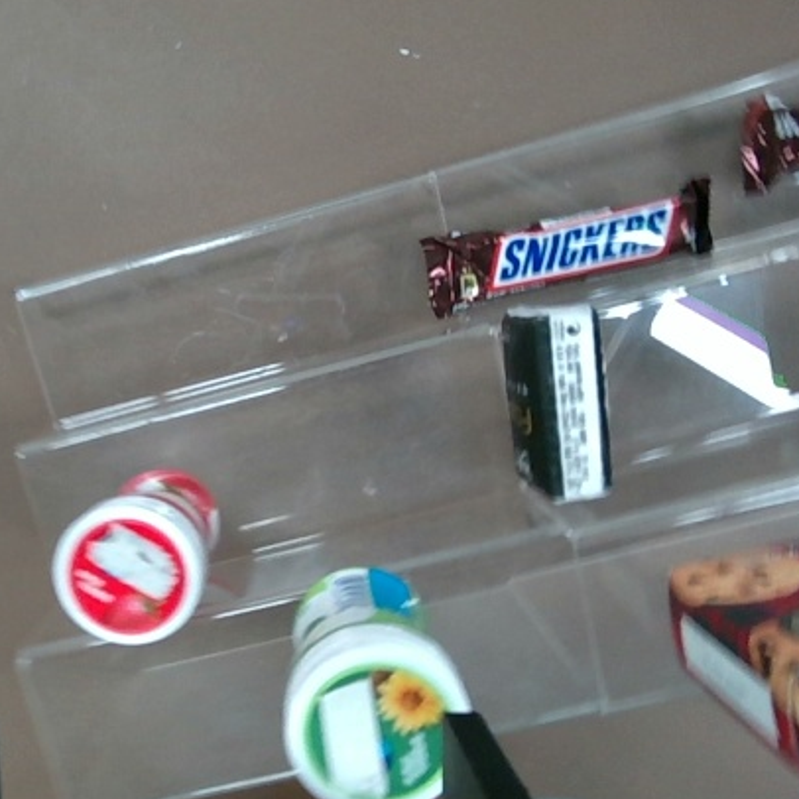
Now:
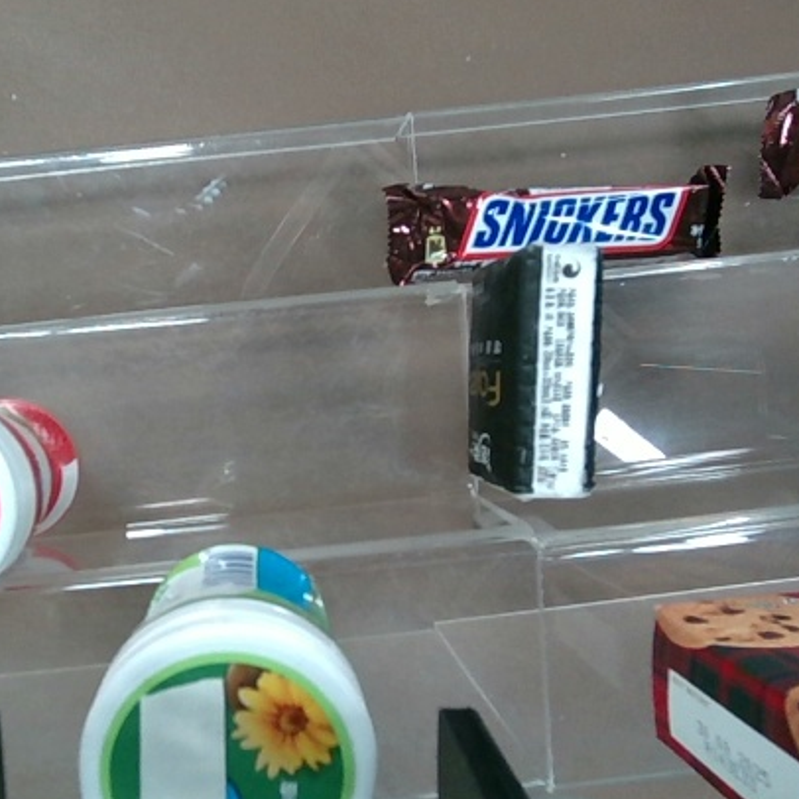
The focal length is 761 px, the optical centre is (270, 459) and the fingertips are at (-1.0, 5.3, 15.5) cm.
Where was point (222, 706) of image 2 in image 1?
[369, 697]
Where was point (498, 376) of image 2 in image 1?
[529, 412]
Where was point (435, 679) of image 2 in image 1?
[513, 639]
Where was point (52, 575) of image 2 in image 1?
[221, 602]
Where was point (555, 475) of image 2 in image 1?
[580, 483]
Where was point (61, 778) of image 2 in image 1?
[250, 741]
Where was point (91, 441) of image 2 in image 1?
[223, 490]
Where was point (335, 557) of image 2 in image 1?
[423, 565]
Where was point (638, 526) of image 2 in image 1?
[649, 513]
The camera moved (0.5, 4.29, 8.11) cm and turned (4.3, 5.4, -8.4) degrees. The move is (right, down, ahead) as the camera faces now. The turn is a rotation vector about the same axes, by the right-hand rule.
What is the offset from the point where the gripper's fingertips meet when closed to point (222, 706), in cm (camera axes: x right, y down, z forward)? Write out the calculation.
In image 1: (369, 697)
Lens distortion: small
With the camera's turn undone = (369, 697) rotated by (-4.3, -5.4, 8.4) degrees = (258, 767)
Disparity in y = 767 - 706 = 61 px
Pixels from centre = 767 - 459 = 308 px
Depth = (focal length × move down - pixels from centre × move ahead) / disparity = (761 × 4.29 - 308 × 8.11) / 61 = (3264.69 - 2497.88) / 61 = 766.81 / 61 = 12.6 cm
Right of the camera = (x - centre x) × depth / focal length = (222 - 270) × 12.6 / 761 = -0.8 cm
Down from the camera = (y - centre y) × depth / focal length = (706 - 459) × 12.6 / 761 = 4.1 cm
From the fingertips = (right, down, depth) - fingertips = (-0.8, 4.1, 12.6) - (-1.0, 5.3, 15.5) = (0.2, -1.2, -2.9) cm
Between the fingers? maybe
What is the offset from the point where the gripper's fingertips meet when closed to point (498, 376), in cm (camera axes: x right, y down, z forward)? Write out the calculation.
In image 1: (529, 412)
Lens distortion: small
With the camera's turn undone = (529, 412) rotated by (-4.3, -5.4, 8.4) degrees = (451, 502)
Disparity in y = 502 - 376 = 126 px
Pixels from centre = 502 - 459 = 43 px
Depth = (focal length × move down - pixels from centre × move ahead) / disparity = (761 × 4.29 - 43 × 8.11) / 126 = (3264.69 - 348.73) / 126 = 2915.96 / 126 = 23.1 cm
Right of the camera = (x - centre x) × depth / focal length = (498 - 270) × 23.1 / 761 = 6.9 cm
Down from the camera = (y - centre y) × depth / focal length = (376 - 459) × 23.1 / 761 = -2.5 cm
From the fingertips = (right, down, depth) - fingertips = (6.9, -2.5, 23.1) - (-1.0, 5.3, 15.5) = (7.9, -7.8, 7.6) cm
Between the fingers? no
